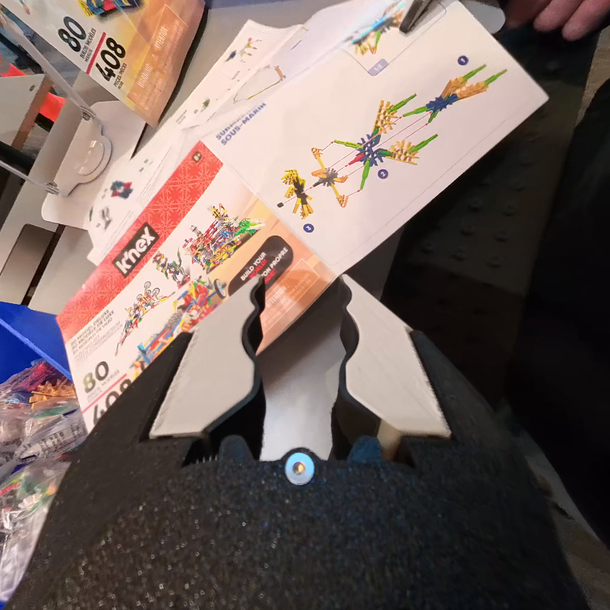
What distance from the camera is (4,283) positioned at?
42.7 centimetres

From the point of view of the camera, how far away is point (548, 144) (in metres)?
0.20

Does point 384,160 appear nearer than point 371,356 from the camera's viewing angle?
No

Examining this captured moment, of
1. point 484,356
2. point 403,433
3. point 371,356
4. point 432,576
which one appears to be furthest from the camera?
point 484,356

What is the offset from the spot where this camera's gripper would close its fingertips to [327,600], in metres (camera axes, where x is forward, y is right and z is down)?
(-0.115, 0.003, 0.058)

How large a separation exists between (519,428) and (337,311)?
0.23 m

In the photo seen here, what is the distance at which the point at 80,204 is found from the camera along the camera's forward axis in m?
0.40

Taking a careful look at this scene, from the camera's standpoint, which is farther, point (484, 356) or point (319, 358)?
point (319, 358)

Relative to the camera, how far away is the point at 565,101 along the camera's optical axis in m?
0.20

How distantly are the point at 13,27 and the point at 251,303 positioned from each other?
0.48m

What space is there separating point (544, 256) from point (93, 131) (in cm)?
63.2

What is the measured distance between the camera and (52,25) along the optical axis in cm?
28.3

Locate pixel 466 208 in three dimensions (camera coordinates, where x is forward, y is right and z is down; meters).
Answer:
(0.207, 0.131, -0.078)

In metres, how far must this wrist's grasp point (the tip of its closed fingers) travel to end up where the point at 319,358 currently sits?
0.11

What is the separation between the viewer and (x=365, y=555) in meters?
0.04

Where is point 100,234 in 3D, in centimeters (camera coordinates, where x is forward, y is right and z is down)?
(36.9, -29.4, -10.2)

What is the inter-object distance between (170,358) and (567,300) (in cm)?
22.2

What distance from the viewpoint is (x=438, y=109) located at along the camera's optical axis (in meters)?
0.16

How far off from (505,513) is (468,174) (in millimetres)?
241

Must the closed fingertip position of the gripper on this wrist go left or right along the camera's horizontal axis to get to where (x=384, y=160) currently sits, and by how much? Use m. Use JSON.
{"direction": "right", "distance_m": 0.050}

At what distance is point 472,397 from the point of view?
70 mm

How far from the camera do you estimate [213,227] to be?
175 mm

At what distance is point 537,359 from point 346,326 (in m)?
0.16

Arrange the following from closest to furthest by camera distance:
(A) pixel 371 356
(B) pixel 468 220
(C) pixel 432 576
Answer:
(C) pixel 432 576 < (A) pixel 371 356 < (B) pixel 468 220

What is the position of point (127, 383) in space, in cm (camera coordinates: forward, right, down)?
(17.1, -11.8, 5.2)

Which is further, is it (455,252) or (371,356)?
(455,252)

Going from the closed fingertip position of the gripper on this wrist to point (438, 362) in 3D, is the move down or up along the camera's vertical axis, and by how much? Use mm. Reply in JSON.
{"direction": "down", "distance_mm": 33}
